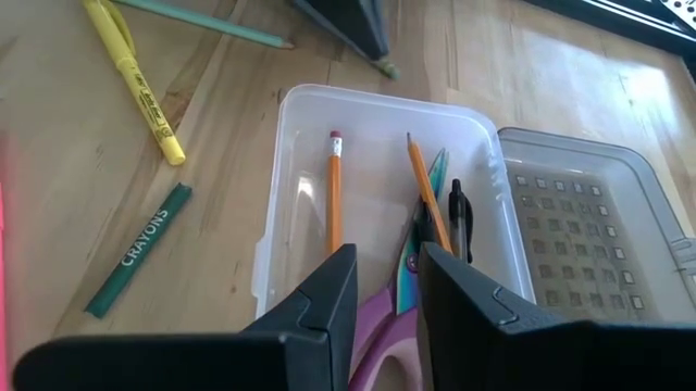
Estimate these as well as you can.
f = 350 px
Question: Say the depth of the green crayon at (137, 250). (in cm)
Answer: 16.8 cm from the camera.

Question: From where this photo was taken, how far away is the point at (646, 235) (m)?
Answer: The point at (646, 235) sits about 0.248 m away.

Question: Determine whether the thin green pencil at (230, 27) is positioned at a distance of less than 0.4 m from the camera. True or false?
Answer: true

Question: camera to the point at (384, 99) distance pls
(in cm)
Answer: It's about 21.0 cm away.

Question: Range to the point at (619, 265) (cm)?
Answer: I'd say 24.2 cm.

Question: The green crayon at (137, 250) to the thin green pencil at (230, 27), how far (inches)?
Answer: Around 6.8 in, point to point.

